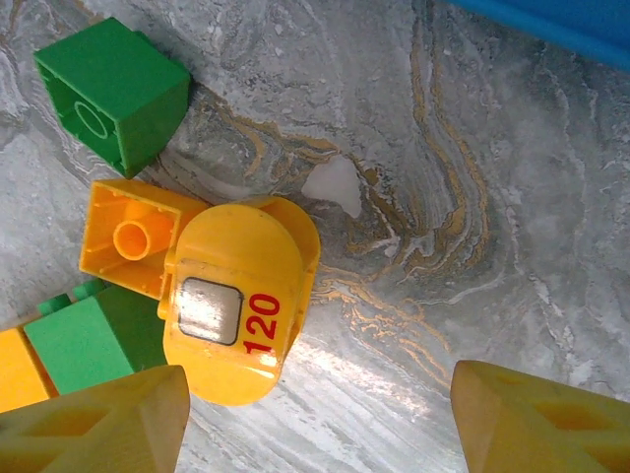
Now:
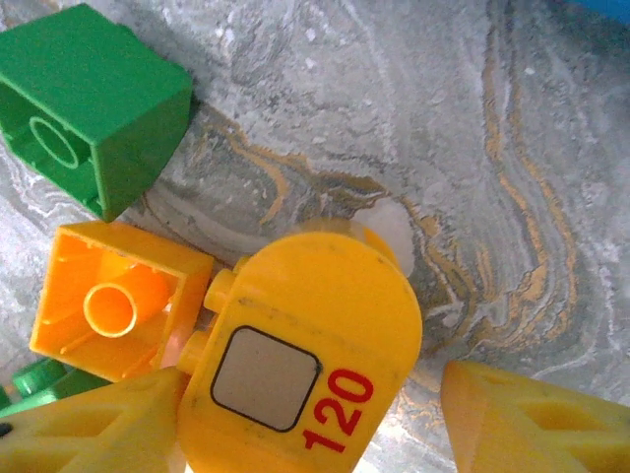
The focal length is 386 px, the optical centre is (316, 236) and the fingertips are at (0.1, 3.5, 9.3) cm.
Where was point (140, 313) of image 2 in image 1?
[152, 242]
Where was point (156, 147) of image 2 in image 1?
[165, 121]
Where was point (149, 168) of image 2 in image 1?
[160, 136]
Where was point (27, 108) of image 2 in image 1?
[72, 95]
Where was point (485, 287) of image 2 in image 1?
[417, 224]
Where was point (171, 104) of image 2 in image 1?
[172, 92]
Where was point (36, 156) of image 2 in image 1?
[79, 129]
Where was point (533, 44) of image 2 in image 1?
[449, 31]
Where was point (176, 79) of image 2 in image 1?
[175, 73]
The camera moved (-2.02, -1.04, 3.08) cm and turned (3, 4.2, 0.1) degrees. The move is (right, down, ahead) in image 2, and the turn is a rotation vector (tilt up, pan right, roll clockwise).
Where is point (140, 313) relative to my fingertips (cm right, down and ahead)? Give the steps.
Match in image 1: (152, 242)
Lens distortion: small
Corrected for the turn = (152, 242) rotated by (-3, -4.2, -0.1) degrees = (117, 263)
Disparity in y = 263 - 313 = -50 px
Pixels from centre = 263 - 236 = 27 px
Depth = (focal length × move down - pixels from centre × move ahead) / disparity = (386 × (-1.04) - 27 × 3.08) / (-50) = (-401.44 - 83.16) / (-50) = -484.6 / (-50) = 9.7 cm
Right of the camera = (x - centre x) × depth / focal length = (140 - 316) × 9.7 / 386 = -4.4 cm
Down from the camera = (y - centre y) × depth / focal length = (313 - 236) × 9.7 / 386 = 1.9 cm
Offset = (right, down, depth) - fingertips = (-4.4, 1.9, 9.7) - (0.1, 3.5, 9.3) = (-4.5, -1.6, 0.4) cm
Is that point where the fingertips would close? maybe
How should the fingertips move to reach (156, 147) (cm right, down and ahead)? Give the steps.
Match in image 1: (165, 121)
Lens distortion: small
Corrected for the turn = (165, 121) rotated by (-3, -4.2, -0.1) degrees = (134, 140)
Disparity in x = 134 - 156 = -22 px
Pixels from centre = 134 - 316 = -182 px
Depth = (focal length × move right - pixels from centre × move ahead) / disparity = (386 × (-2.02) - (-182) × 3.08) / (-22) = (-779.72 - (-560.56)) / (-22) = -219.16 / (-22) = 10.0 cm
Right of the camera = (x - centre x) × depth / focal length = (156 - 316) × 10.0 / 386 = -4.1 cm
Down from the camera = (y - centre y) × depth / focal length = (147 - 236) × 10.0 / 386 = -2.3 cm
Offset = (right, down, depth) - fingertips = (-4.1, -2.3, 10.0) - (0.1, 3.5, 9.3) = (-4.2, -5.8, 0.7) cm
Is that point where the fingertips would close? no
